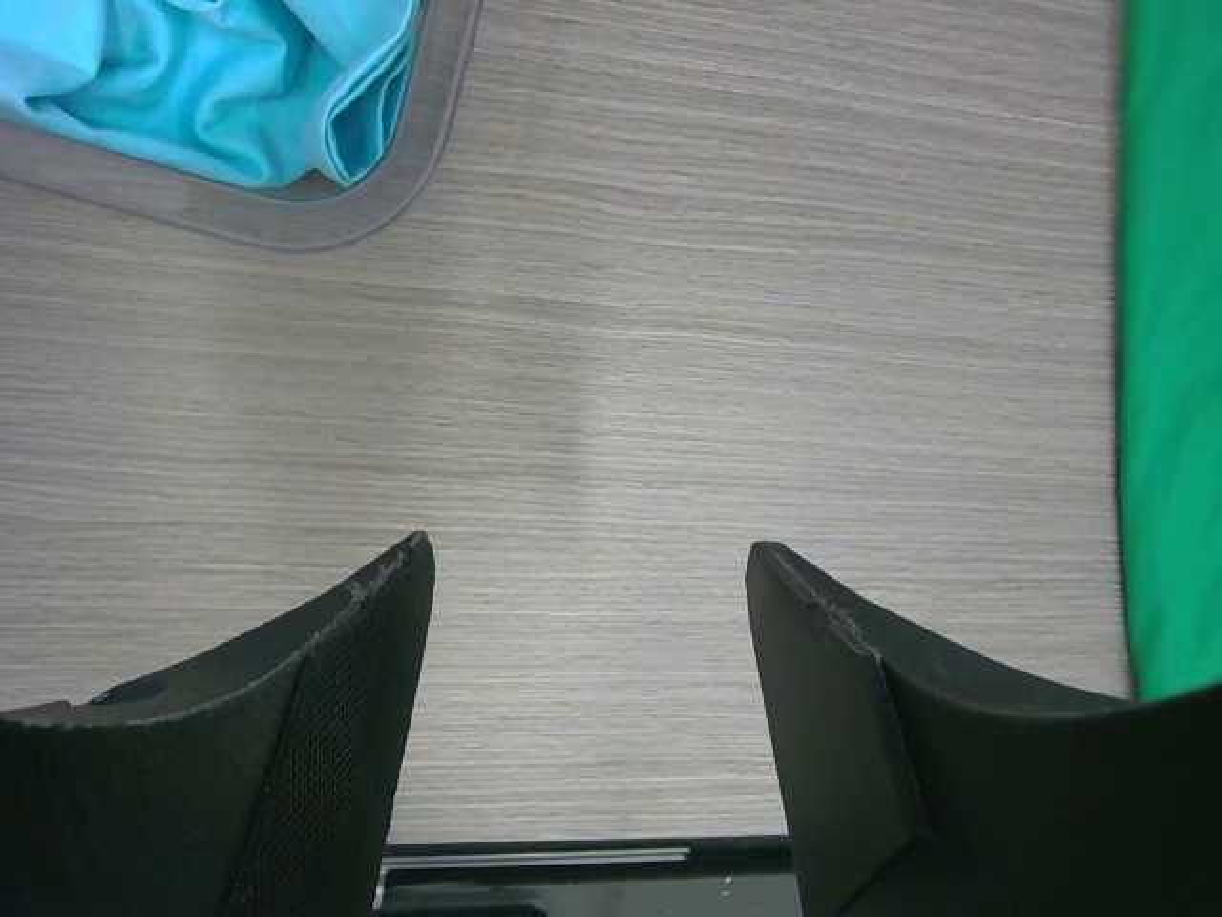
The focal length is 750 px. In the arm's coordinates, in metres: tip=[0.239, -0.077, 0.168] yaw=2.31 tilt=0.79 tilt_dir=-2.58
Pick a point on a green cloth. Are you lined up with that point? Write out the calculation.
Green cloth: pixel (1169, 400)
Where the gripper would land if lowered straight down: (533, 469)
Error right in the image: about 0.295 m
Error up in the image: about 0.026 m
Image right, in the arm's axes = (cos(yaw), sin(yaw)) = (cos(2.31), sin(2.31)) = (-0.674, 0.739)
Image up, in the arm's axes = (-sin(yaw), cos(yaw)) = (-0.739, -0.674)
Move = error right * image right + error up * image up = 0.295 * (-0.674, 0.739) + 0.026 * (-0.739, -0.674) = (-0.218, 0.200) m
Goal = tip + move = (0.239, -0.077) + (-0.218, 0.200) = (0.021, 0.123) m
Distance to move = sqrt((-0.218)^2 + 0.200^2) = 0.296 m
Lined up (within 0.02 m)? 0.296 >= 0.02, so no
